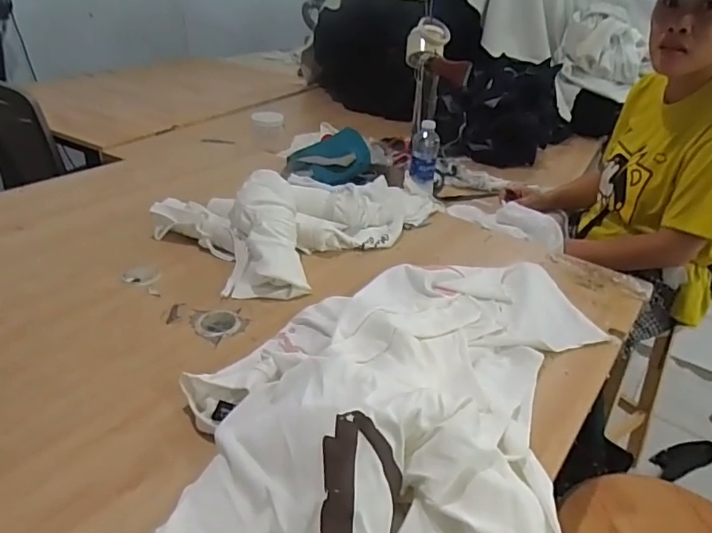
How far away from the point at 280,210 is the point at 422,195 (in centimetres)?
39.5

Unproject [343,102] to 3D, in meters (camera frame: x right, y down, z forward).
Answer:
(-0.050, -0.645, 2.066)

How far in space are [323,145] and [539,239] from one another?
0.539 meters

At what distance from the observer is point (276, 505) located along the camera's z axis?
49.1cm

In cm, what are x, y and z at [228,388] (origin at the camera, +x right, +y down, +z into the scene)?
(-14.9, 14.3, 61.6)

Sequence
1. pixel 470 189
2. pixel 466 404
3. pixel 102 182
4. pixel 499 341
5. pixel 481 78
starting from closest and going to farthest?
pixel 466 404 → pixel 499 341 → pixel 102 182 → pixel 470 189 → pixel 481 78

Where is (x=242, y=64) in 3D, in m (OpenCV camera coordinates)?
(-0.519, -0.924, 2.406)

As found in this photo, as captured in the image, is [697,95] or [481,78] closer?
[697,95]

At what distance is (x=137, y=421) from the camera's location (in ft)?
2.062

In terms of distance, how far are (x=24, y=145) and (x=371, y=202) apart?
4.010ft

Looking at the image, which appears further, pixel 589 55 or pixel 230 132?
pixel 589 55

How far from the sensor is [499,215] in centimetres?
121.0

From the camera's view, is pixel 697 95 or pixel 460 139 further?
pixel 460 139

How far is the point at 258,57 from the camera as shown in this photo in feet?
8.258

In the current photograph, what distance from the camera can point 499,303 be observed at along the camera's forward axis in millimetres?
866

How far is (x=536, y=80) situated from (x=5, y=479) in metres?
1.681

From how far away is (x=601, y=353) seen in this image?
0.781 meters

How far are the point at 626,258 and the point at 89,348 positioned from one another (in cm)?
100.9

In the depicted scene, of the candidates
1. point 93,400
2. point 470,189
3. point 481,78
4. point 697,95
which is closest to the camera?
point 93,400

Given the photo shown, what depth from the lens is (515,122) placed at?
1549 millimetres

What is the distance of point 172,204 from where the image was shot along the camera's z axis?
0.977 meters

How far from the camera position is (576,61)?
1860mm

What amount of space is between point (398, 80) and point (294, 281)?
1.164m
